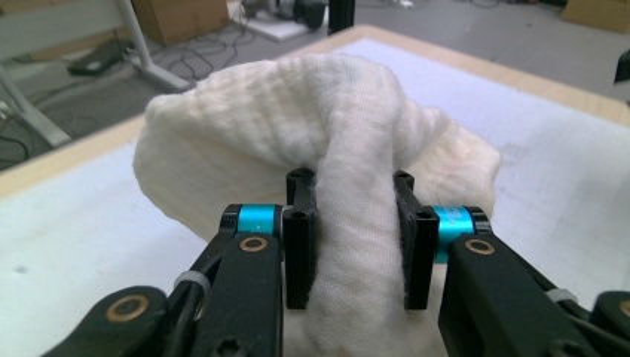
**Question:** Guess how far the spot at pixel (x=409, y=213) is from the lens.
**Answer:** The depth is 8.2 centimeters.

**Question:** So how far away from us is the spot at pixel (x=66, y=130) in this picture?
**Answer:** Approximately 143.3 centimeters.

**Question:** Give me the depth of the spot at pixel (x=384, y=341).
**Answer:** It's about 7.7 centimeters away.

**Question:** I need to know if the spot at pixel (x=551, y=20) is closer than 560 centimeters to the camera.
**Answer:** yes

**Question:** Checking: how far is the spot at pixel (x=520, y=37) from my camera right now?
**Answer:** Its depth is about 220.0 centimeters.

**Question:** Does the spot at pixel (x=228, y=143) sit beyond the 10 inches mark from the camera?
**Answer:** no

